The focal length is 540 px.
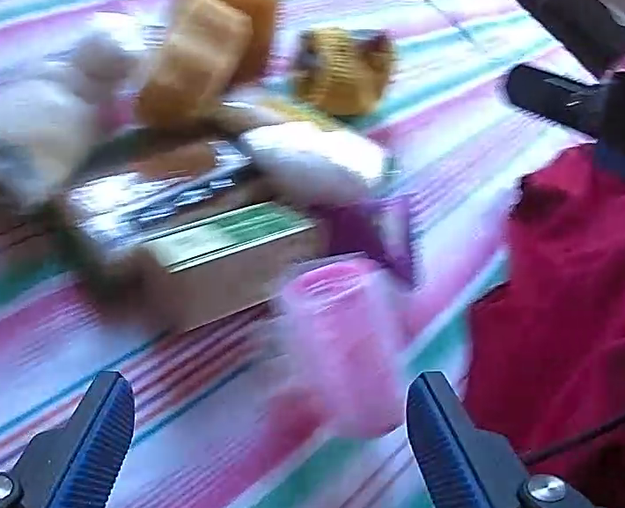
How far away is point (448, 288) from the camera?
0.976 ft

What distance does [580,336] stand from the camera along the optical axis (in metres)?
0.290

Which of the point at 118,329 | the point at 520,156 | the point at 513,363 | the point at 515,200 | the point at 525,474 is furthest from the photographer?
the point at 520,156

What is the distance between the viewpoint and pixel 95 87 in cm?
22.8

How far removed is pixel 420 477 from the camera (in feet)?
0.747

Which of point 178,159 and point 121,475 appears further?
point 178,159

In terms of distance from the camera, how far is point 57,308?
0.203 metres

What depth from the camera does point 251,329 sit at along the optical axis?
235 mm

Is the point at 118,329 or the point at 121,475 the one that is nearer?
the point at 121,475

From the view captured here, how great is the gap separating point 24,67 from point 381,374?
248 millimetres

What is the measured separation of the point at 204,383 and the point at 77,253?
0.076 m

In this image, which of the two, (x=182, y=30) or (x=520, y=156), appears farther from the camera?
(x=520, y=156)

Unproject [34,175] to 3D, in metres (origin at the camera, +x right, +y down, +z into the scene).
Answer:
(-0.113, -0.032, 0.199)

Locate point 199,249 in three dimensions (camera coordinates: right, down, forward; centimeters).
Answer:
(-4.3, -0.2, 20.5)

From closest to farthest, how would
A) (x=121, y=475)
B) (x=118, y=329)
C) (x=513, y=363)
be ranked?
(x=121, y=475) → (x=118, y=329) → (x=513, y=363)

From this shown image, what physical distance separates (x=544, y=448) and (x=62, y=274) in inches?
9.20

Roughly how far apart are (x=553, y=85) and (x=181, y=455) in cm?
19.5

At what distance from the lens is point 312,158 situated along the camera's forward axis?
233 millimetres

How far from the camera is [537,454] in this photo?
23.0 cm

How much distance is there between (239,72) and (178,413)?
200 mm

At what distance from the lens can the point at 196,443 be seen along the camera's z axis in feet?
0.650

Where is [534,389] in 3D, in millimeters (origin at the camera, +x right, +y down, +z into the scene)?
(118, 72, 265)
